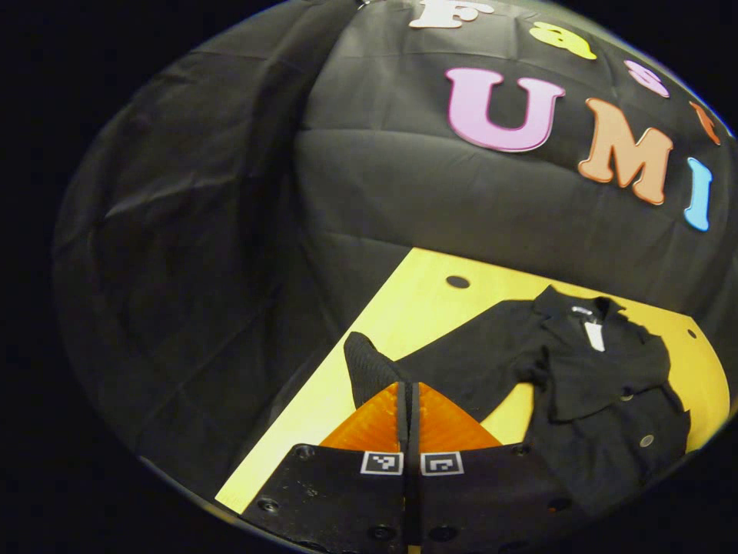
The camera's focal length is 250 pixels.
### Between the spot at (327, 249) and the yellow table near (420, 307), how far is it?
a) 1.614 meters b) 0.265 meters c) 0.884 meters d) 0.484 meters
d

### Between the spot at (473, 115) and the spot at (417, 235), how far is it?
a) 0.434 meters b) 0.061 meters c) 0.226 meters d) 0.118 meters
a

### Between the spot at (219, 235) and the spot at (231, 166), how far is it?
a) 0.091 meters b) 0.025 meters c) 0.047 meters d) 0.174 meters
d

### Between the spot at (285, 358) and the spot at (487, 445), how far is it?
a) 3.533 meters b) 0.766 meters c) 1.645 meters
b

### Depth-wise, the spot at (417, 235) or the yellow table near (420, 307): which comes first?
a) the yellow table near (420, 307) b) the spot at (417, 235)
a

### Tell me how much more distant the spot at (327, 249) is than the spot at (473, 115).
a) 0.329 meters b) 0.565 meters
a

